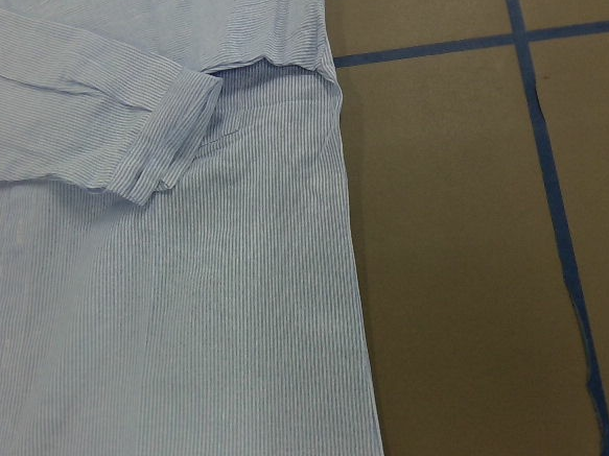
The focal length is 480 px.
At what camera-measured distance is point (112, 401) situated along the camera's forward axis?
0.33m

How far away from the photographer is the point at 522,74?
36.3 cm

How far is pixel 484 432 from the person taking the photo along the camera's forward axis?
0.978ft

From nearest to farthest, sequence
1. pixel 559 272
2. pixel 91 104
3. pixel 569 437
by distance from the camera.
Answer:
pixel 569 437, pixel 559 272, pixel 91 104

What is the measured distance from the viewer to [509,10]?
38.1cm

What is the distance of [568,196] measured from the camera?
0.33 meters

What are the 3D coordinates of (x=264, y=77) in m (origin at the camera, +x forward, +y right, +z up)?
(0.391, -0.032, 0.122)

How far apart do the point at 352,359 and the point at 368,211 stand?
0.10 m

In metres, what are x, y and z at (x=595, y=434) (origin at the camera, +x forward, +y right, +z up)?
(0.289, 0.175, -0.124)

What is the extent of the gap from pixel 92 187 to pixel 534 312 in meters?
0.32

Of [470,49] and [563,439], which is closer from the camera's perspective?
[563,439]

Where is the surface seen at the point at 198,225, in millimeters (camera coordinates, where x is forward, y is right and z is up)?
(364, -80, 2)

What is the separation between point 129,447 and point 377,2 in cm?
38.6

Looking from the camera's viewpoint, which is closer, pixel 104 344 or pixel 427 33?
pixel 104 344

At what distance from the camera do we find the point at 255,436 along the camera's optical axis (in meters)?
0.31

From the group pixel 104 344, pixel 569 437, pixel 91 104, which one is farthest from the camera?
pixel 91 104

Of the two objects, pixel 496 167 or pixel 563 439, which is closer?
pixel 563 439

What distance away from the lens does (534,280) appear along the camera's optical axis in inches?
12.59

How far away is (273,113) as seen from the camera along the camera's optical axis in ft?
1.24

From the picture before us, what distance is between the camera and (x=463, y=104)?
1.191 ft

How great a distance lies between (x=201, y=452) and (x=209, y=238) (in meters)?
0.15

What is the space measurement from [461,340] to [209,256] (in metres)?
0.18

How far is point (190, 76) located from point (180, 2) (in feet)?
0.29
